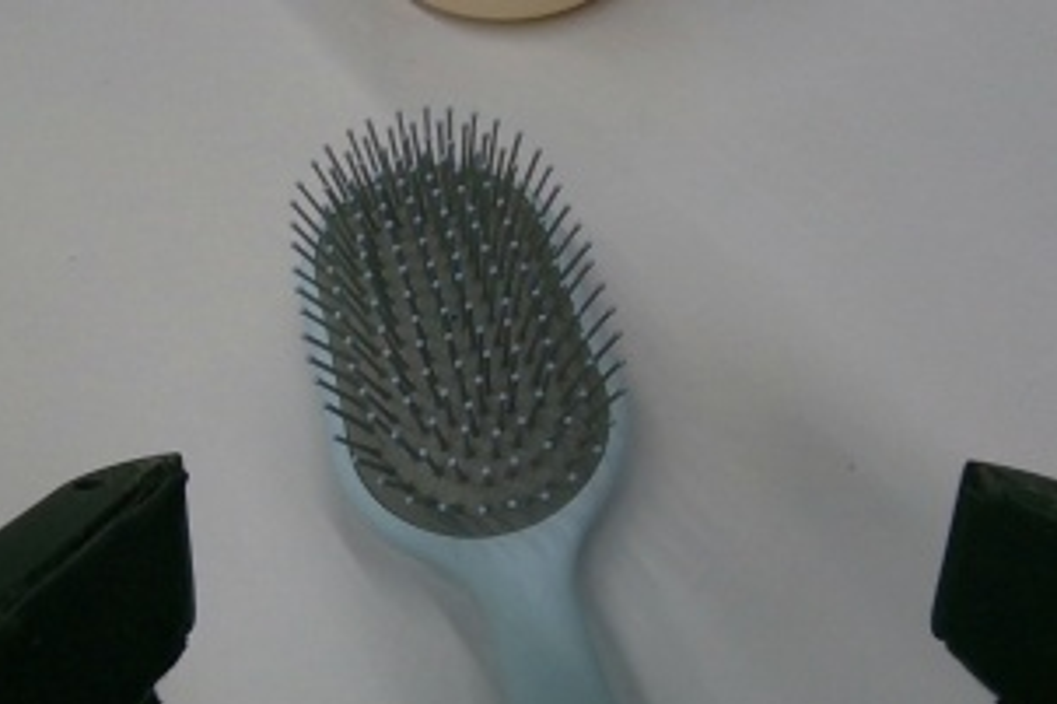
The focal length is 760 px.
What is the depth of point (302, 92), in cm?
25.4
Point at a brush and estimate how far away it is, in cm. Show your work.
Pixel: (456, 313)
Edge pixels: (355, 504), (621, 459)
Apparent size = sqrt((621 - 355)^2 + (504 - 459)^2) = 270 px
Actual size: about 6.3 cm
Depth = focal length * actual size / apparent size = 760 * 6.3 / 270 = 17.7 cm
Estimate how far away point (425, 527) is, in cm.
16.9
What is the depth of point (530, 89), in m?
0.25
